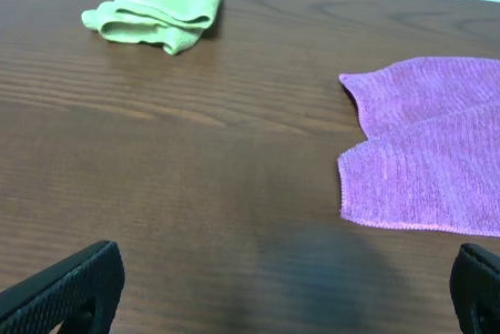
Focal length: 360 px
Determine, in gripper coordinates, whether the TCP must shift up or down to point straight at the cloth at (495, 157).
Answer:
Down.
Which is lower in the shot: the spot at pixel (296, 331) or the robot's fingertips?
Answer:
The spot at pixel (296, 331).
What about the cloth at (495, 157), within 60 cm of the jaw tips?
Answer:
Yes.
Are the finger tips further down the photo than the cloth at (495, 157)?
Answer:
Yes.
